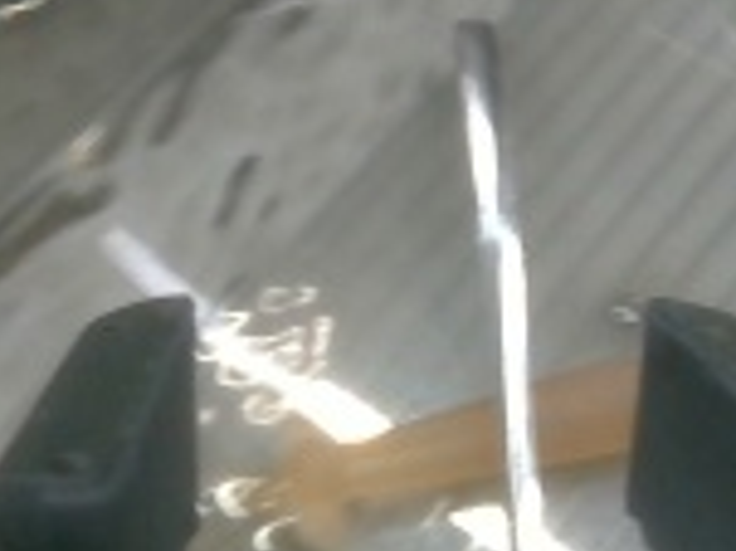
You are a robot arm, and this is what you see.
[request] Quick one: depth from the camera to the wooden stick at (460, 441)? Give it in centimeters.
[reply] 20.9 cm
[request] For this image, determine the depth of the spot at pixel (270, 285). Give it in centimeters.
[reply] 24.7 cm
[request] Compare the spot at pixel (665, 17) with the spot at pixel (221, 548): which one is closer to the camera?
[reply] The spot at pixel (221, 548)
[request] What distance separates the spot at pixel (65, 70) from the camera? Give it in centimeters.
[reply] 28.9 cm
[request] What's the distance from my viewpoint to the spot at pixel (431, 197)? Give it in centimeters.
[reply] 25.5 cm
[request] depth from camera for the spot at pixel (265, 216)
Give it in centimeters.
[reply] 25.7 cm
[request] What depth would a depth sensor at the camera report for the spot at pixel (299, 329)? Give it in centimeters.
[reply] 24.1 cm
